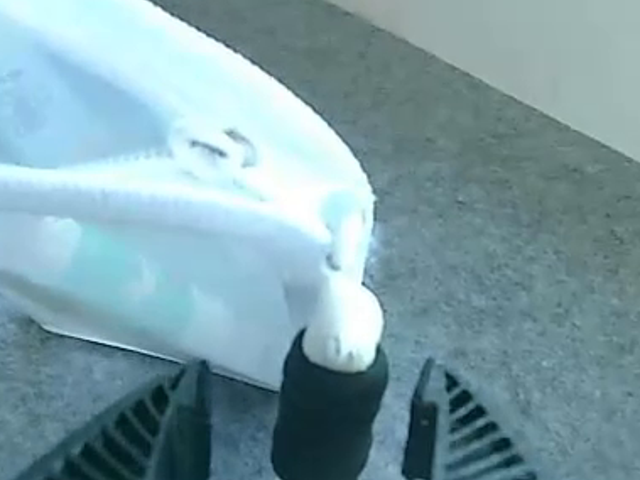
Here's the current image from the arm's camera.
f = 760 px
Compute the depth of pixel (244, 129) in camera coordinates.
11.5 centimetres
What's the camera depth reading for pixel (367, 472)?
27.1 centimetres
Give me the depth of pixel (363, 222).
11.5 centimetres
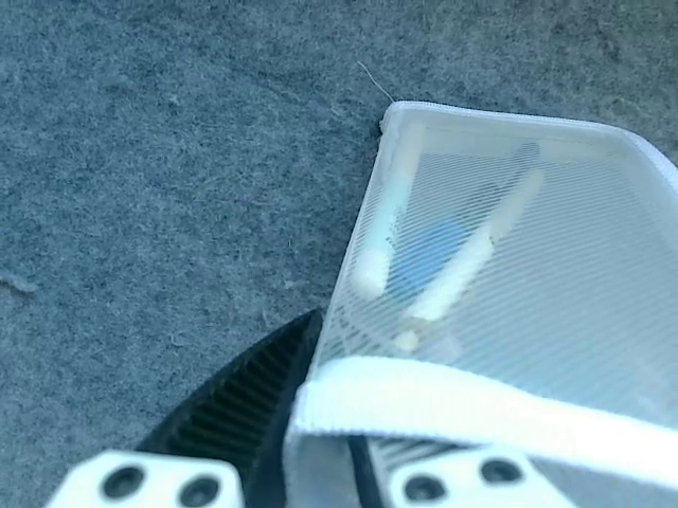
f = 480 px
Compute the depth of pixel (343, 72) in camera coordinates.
25.6 centimetres
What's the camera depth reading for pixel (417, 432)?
8.6 centimetres
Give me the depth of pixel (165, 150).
26.2 centimetres
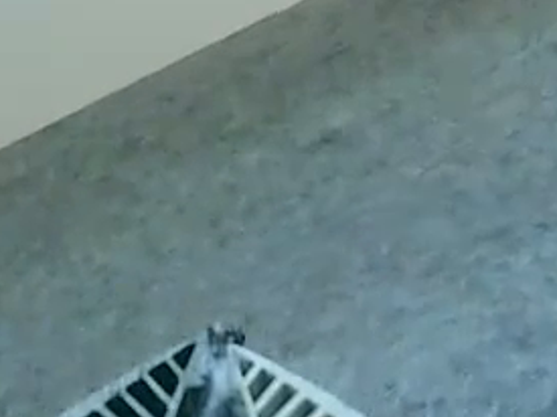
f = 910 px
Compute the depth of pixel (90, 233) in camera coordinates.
41.2 centimetres
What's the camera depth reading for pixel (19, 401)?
34.7 centimetres
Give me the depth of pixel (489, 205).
34.0 centimetres
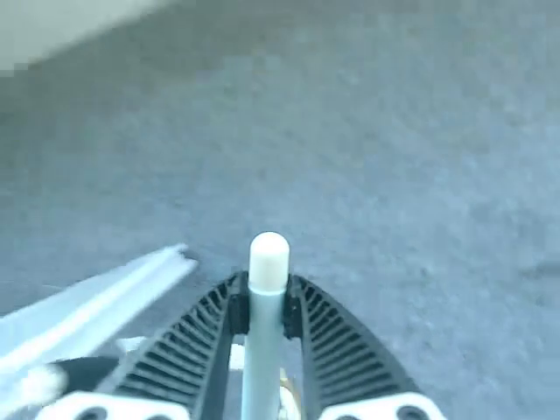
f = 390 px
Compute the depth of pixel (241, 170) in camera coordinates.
32.9 centimetres
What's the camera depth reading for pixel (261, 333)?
12.9 centimetres
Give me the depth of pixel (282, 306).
12.8 centimetres
